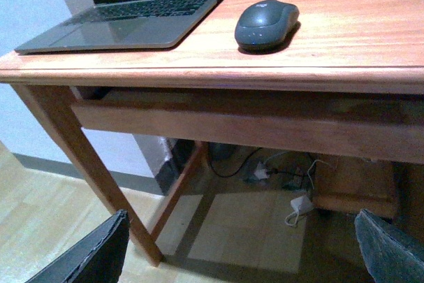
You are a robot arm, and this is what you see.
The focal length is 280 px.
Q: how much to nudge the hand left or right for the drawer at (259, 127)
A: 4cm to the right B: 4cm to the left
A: A
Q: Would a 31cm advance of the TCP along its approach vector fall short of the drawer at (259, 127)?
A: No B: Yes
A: A
